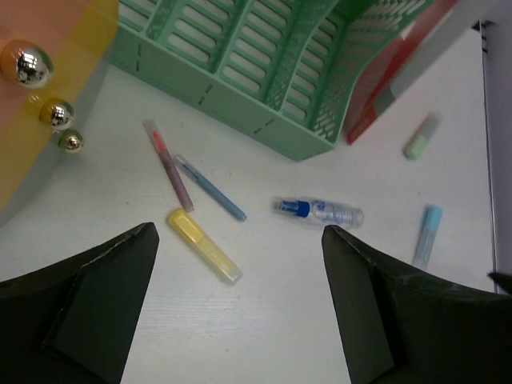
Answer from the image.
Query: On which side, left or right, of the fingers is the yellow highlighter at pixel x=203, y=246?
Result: left
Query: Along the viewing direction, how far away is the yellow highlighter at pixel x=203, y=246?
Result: 38.4 cm
